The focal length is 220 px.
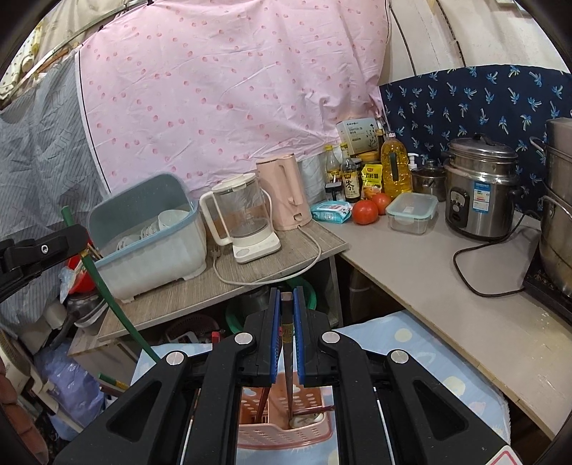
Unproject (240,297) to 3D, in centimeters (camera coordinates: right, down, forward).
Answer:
(-16.0, 18.9, 71.6)

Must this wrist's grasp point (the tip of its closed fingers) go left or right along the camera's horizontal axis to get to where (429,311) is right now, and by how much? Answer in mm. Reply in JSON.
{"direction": "right", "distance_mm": 272}

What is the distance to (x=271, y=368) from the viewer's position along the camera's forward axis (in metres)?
0.069

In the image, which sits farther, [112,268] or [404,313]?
[112,268]

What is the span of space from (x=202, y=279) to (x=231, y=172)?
42.1cm

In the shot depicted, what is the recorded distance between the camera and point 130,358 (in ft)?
1.807

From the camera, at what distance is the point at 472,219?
0.438m

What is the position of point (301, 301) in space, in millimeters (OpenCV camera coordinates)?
(7, 30, 108)

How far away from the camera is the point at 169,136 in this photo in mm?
652

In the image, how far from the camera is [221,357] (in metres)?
0.068

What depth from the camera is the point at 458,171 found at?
432 millimetres

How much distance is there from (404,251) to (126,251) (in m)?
0.746

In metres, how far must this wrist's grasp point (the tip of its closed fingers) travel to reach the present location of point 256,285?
0.425

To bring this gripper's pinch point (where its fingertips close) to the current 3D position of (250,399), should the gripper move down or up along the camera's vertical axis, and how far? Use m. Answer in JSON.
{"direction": "down", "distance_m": 0.184}

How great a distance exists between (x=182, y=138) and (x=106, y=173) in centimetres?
33.5

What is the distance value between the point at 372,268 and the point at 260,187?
1.308ft

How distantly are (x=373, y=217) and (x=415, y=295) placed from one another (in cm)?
35.6

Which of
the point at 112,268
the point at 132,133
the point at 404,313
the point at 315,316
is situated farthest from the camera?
the point at 132,133

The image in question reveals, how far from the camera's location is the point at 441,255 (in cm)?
46.8

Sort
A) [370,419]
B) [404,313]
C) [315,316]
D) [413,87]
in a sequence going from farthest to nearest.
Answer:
[413,87] → [404,313] → [315,316] → [370,419]

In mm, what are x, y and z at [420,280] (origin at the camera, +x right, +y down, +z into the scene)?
(295, 89, 426)

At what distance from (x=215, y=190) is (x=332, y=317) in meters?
0.620

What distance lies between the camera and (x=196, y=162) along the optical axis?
0.728 metres

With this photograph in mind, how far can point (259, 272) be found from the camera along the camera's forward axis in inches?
22.58

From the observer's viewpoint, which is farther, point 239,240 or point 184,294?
point 239,240

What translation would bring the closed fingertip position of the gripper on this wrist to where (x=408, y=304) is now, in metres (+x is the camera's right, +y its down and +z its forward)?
(0.240, 0.091, 0.255)
